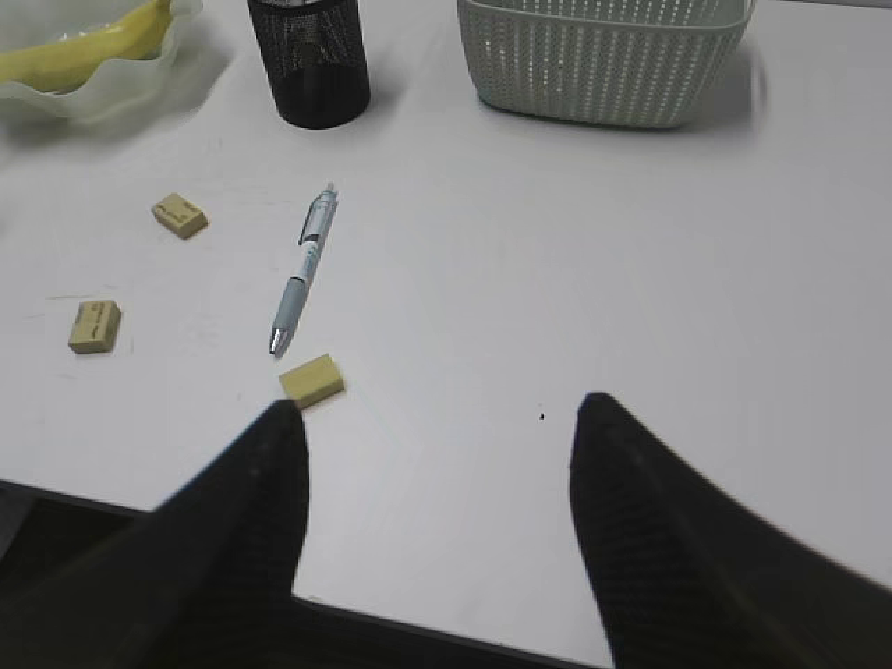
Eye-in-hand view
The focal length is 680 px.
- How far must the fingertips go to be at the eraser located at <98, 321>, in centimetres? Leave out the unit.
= 33.8
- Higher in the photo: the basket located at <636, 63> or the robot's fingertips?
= The basket located at <636, 63>.
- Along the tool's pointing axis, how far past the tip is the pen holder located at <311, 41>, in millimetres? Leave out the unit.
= 397
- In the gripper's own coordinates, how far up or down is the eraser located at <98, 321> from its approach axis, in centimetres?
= 9.6 down
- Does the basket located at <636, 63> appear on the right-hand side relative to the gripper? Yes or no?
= Yes.
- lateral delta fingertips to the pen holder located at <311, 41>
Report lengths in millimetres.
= 80 to the left
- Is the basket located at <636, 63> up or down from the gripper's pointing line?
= up
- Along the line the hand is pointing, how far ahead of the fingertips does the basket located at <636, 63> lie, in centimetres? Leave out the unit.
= 36.7
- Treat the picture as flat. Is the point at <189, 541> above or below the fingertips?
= Below.
